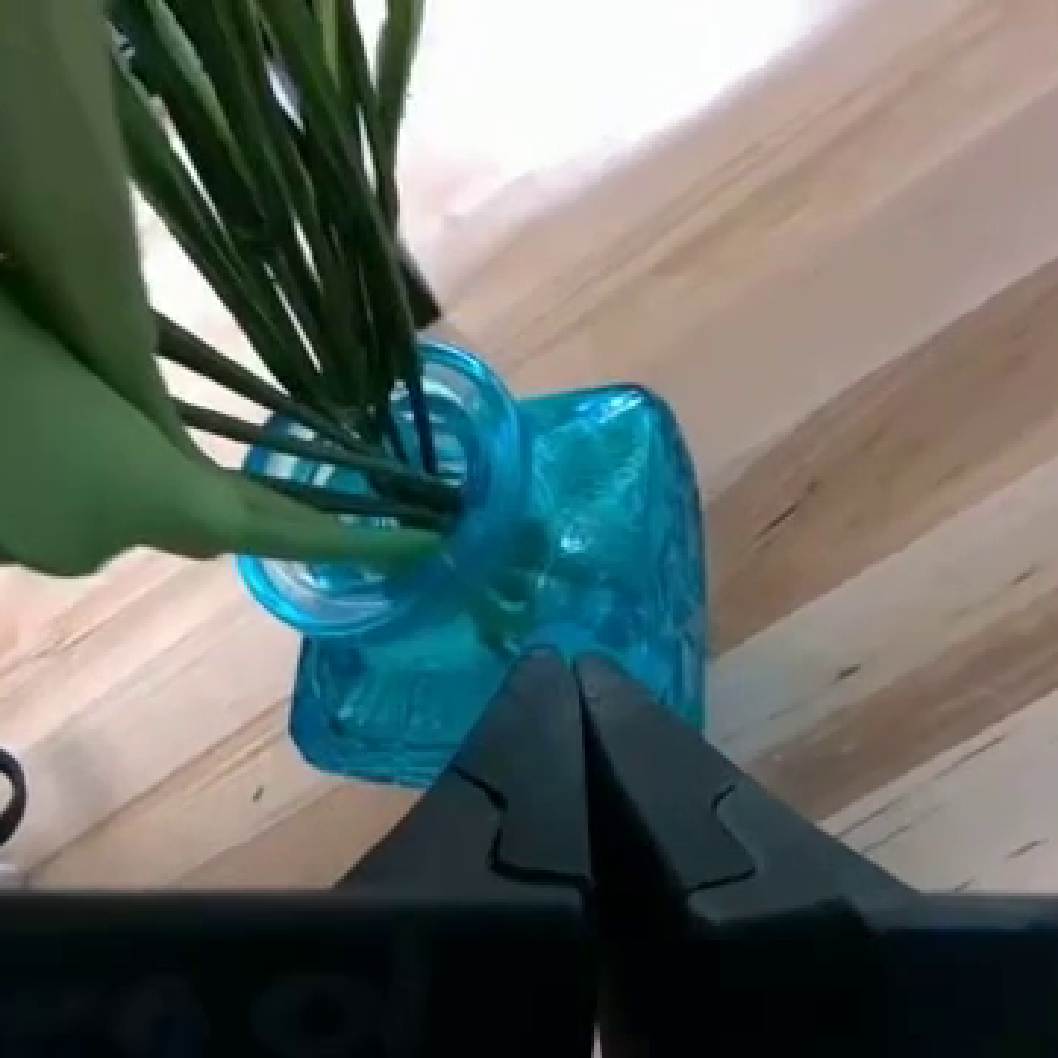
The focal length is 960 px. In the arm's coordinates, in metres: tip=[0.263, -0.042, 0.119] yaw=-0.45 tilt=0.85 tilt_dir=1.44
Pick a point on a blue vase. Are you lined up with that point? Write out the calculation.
Blue vase: at (501, 589)
Going straight down, the gripper lands at: (725, 840)
Offset right in the picture: about -0.018 m
Offset up in the picture: about 0.025 m
Picture right, in the arm's axes = (cos(yaw), sin(yaw)) = (cos(-0.45), sin(-0.45)) = (0.900, -0.435)
Picture up, in the arm's axes = (-sin(yaw), cos(yaw)) = (0.435, 0.900)
Move = offset right * picture right + offset up * picture up = -0.018 * (0.900, -0.435) + 0.025 * (0.435, 0.900) = (-0.005, 0.030) m
Target = tip + move = (0.263, -0.042) + (-0.005, 0.030) = (0.258, -0.012) m
Distance to move = sqrt((-0.005)^2 + 0.030^2) = 0.030 m
Lined up (within 0.02 m)? 0.030 >= 0.02, so no
